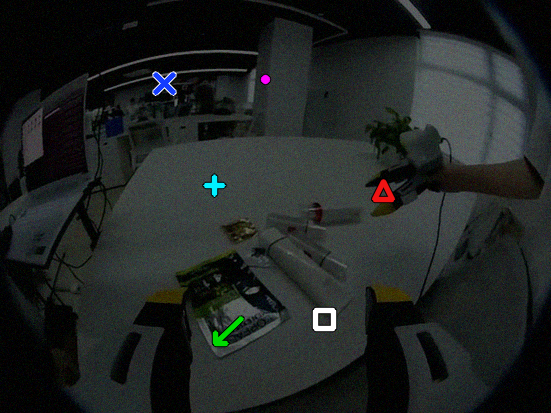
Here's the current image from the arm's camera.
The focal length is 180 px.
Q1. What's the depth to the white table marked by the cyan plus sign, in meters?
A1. 0.528 meters.

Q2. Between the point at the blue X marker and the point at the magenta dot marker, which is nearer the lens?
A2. The point at the magenta dot marker.

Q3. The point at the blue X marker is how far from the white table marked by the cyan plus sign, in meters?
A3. 6.068 meters.

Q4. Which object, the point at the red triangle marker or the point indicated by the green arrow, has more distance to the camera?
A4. The point at the red triangle marker.

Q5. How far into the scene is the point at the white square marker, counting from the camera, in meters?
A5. 0.220 meters.

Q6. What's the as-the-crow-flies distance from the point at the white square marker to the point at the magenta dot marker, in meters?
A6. 3.128 meters.

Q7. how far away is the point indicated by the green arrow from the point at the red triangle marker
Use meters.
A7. 0.699 meters.

